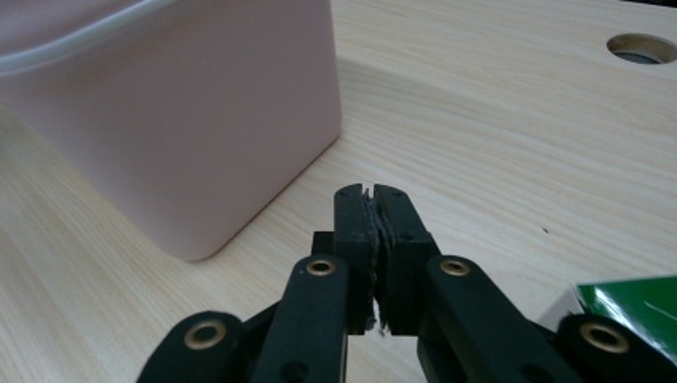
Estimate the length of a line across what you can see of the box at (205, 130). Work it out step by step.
True span ≈ 16.3 cm
Edges: (35, 130), (339, 130)
Span in the image = 339 − 35 = 304 px
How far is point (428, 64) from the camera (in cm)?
30.0
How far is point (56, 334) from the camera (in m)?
0.180
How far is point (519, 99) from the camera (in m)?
0.259
